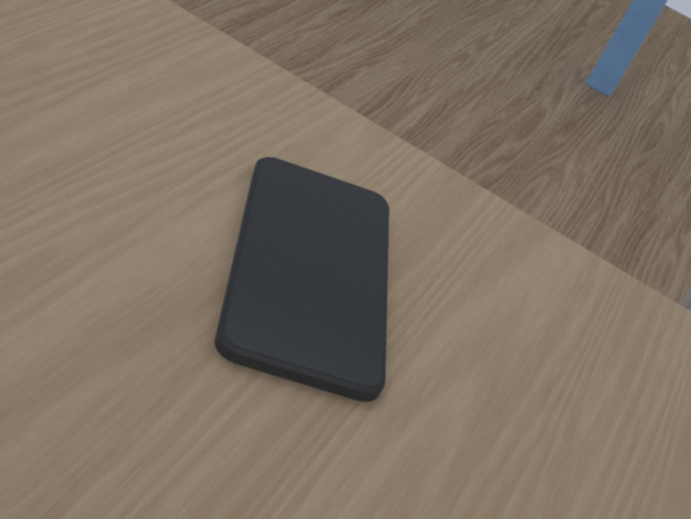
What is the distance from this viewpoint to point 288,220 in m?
0.457

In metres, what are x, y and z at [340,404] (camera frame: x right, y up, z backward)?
(-0.002, -0.056, -0.391)

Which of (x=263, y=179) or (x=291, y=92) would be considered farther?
(x=291, y=92)

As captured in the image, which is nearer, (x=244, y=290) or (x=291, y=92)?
(x=244, y=290)

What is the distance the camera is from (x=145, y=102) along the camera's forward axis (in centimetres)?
50.5

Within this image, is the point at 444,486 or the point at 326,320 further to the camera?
the point at 326,320

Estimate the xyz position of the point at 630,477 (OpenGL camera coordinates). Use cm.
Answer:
(11.7, -9.0, -41.9)

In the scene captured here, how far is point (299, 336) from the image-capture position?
1.312 ft

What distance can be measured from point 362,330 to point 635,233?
7.295 ft

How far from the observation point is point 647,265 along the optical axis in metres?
2.415

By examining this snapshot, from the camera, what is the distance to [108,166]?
0.454 metres

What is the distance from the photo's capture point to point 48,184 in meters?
0.429

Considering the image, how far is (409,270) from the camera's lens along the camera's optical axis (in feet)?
1.562

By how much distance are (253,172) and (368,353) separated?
121 millimetres

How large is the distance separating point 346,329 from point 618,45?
112.52 inches

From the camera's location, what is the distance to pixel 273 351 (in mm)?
388

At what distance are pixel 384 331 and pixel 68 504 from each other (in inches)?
6.11
